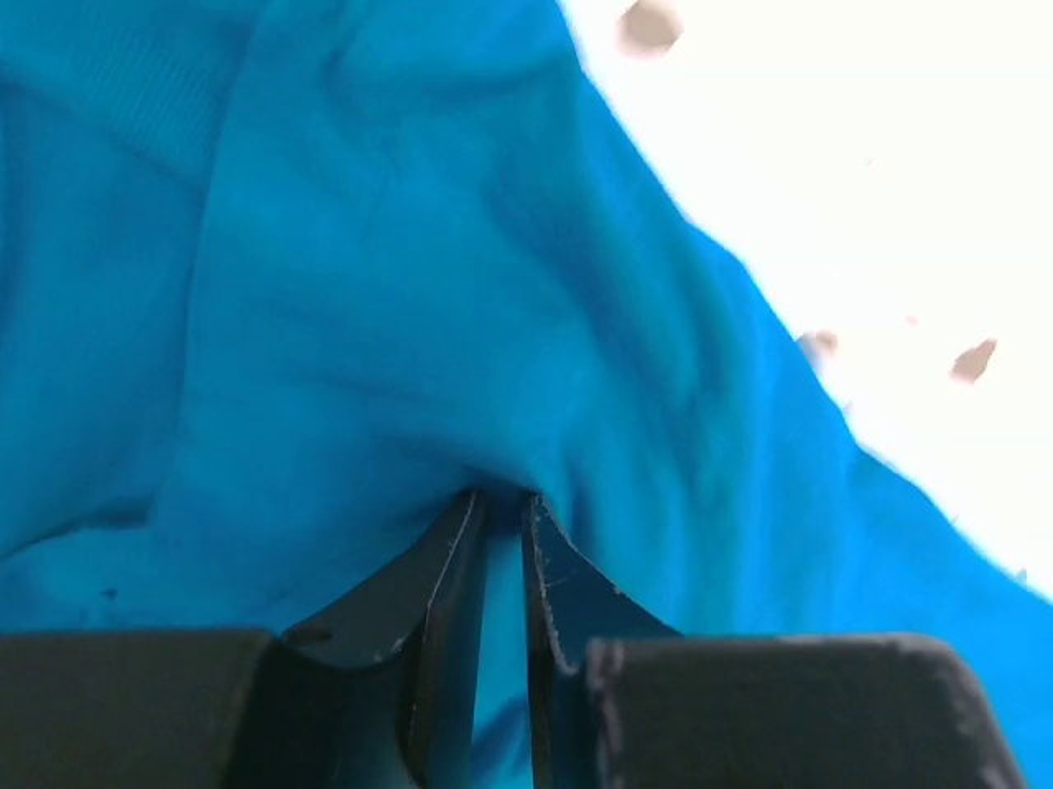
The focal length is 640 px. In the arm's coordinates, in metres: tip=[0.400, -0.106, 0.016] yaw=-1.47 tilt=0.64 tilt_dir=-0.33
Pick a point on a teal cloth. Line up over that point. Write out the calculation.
Teal cloth: pixel (349, 263)
Where the gripper would land: (501, 505)
Error right in the picture ≈ -0.031 m
Error up in the picture ≈ 0.055 m
Picture right, in the arm's axes = (cos(yaw), sin(yaw)) = (cos(-1.47), sin(-1.47)) = (0.101, -0.995)
Picture up, in the arm's axes = (-sin(yaw), cos(yaw)) = (0.995, 0.101)
Move = error right × picture right + error up × picture up = -0.031 × (0.101, -0.995) + 0.055 × (0.995, 0.101) = (0.052, 0.036) m
Goal = tip + move = (0.400, -0.106) + (0.052, 0.036) = (0.452, -0.070) m
Length of the move = √(0.052² + 0.036²) = 0.063 m
Lined up to begin with (within 0.02 m)? 0.063 ≥ 0.02, so no
